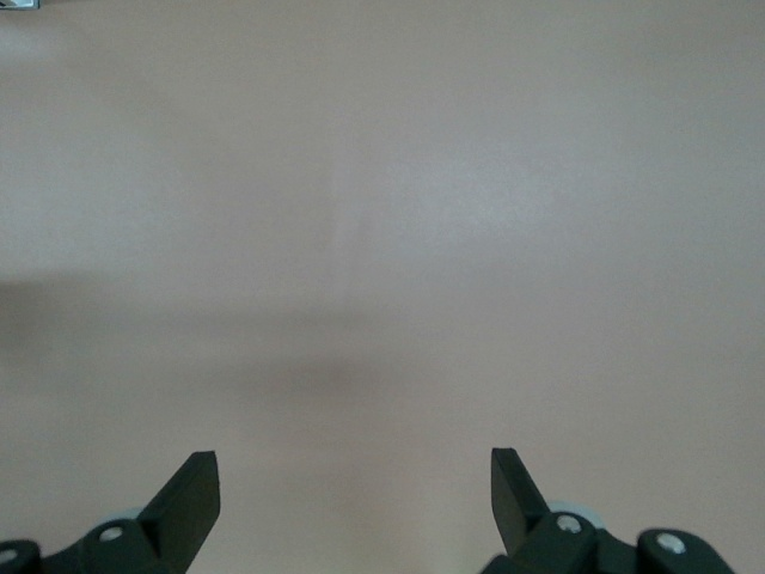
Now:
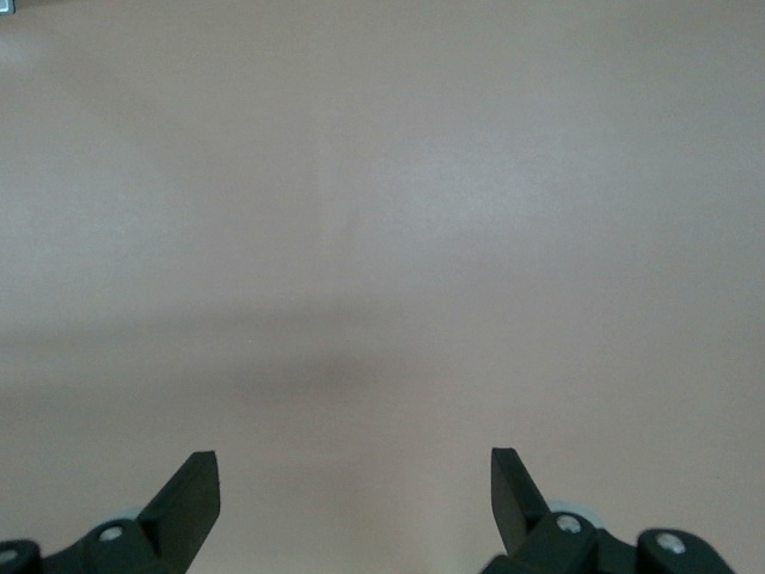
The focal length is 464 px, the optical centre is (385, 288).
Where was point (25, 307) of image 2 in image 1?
[37, 298]
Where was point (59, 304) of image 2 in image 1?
[70, 296]
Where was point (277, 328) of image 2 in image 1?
[287, 327]
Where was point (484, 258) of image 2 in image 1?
[494, 265]
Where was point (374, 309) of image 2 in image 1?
[384, 311]
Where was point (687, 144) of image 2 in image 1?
[697, 158]
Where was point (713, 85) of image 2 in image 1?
[723, 102]
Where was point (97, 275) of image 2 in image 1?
[109, 269]
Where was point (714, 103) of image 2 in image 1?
[724, 119]
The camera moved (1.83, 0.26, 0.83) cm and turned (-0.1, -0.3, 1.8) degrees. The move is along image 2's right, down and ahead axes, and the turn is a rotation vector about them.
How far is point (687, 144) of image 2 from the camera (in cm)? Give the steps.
Same point in image 1: (697, 158)
Lens distortion: small
Corrected for the turn = (697, 158) rotated by (0.1, 0.3, -1.8) degrees = (696, 147)
Parallax in x = 696 − 687 = 9 px, too small to triangulate
Depth by eye ≈ 63.0 cm
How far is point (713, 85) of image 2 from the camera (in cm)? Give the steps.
Same point in image 1: (723, 102)
Lens distortion: small
Corrected for the turn = (723, 102) rotated by (0.1, 0.3, -1.8) degrees = (721, 90)
Parallax in x = 721 − 713 = 8 px, too small to triangulate
Depth by eye ≈ 62.1 cm
